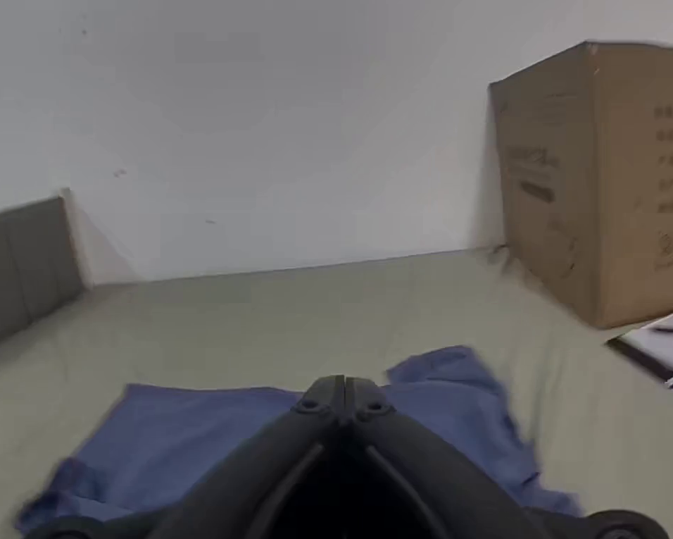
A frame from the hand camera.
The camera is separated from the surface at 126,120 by 118.4 cm.
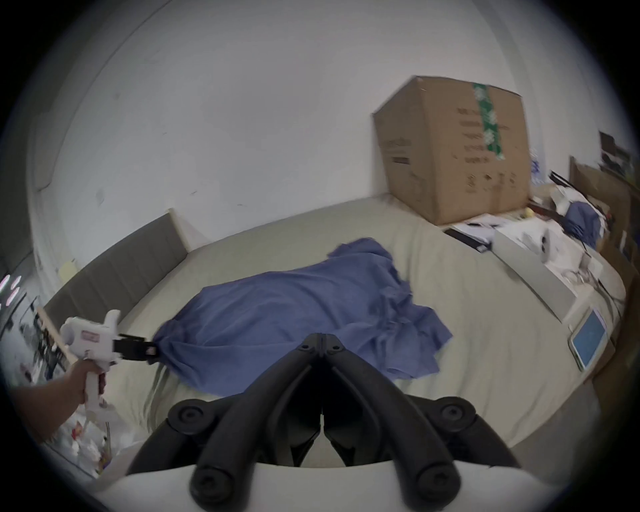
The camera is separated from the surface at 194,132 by 90.1 cm.
